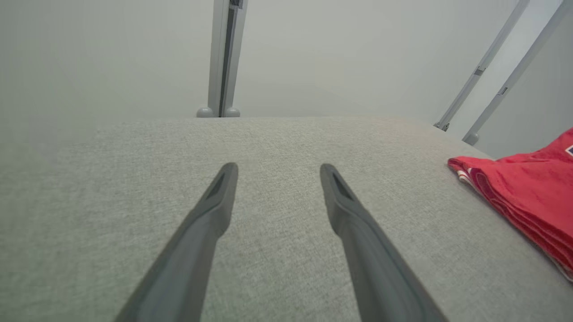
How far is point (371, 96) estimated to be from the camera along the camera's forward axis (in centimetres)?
78.1

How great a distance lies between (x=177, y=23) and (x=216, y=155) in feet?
1.198

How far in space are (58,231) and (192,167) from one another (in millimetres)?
85

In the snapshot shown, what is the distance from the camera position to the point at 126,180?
149 mm

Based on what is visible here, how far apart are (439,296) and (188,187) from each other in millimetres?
179

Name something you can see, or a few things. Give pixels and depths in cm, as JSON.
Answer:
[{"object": "garment", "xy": [528, 192], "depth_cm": 23.1}]

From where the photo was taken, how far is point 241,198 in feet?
0.518

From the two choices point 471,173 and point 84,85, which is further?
point 84,85

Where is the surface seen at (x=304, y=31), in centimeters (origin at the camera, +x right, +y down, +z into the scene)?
(4.5, -30.5, 53.3)

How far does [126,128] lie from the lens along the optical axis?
205 millimetres

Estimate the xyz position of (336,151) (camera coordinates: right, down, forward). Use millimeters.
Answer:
(58, -4, 250)

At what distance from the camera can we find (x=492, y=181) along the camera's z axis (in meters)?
0.231

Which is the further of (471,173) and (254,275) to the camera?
(471,173)

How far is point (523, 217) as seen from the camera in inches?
8.15

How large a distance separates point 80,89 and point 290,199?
1.586 ft

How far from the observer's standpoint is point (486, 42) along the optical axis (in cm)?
88.6

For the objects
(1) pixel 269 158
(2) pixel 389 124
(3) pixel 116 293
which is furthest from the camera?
(2) pixel 389 124

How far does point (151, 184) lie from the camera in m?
0.151
